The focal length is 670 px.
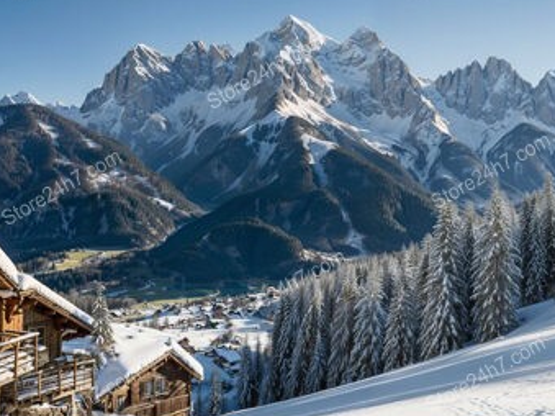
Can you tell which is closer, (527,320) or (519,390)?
(519,390)

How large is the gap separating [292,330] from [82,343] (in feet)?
104

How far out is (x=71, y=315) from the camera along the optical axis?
1262 inches

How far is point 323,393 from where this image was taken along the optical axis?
1373 inches

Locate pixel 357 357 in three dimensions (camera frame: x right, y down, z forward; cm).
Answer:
(678, 1258, 5537)

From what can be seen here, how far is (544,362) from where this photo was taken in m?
25.5

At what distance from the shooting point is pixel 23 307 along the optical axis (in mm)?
30485

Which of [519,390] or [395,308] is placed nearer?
[519,390]

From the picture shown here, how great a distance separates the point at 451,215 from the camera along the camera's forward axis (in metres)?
52.2

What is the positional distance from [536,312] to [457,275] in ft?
34.7

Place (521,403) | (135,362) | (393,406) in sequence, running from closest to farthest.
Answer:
(521,403) < (393,406) < (135,362)

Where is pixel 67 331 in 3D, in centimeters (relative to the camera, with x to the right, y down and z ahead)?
(-1010, 611, 3451)

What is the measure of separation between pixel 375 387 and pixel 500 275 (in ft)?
71.1

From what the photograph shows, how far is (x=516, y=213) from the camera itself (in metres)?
71.1

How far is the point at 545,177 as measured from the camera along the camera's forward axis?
68415mm

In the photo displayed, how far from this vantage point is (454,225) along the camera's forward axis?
52.8 meters

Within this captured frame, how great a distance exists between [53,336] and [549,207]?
50350mm

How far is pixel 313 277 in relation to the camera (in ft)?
254

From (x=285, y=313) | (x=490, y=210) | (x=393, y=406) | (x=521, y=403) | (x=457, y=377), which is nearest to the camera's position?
(x=521, y=403)

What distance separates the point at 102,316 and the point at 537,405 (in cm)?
2879

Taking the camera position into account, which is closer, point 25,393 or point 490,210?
point 25,393

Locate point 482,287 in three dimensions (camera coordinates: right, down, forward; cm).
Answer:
(1550, 602, 4897)

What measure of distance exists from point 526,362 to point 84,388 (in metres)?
19.2
